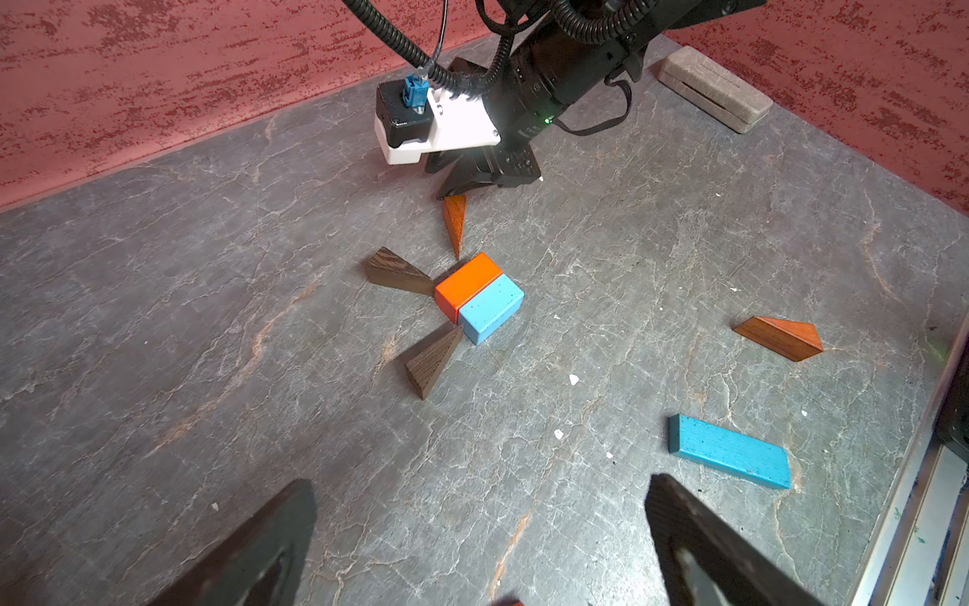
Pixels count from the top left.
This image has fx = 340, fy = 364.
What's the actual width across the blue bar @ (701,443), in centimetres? 3.2 cm
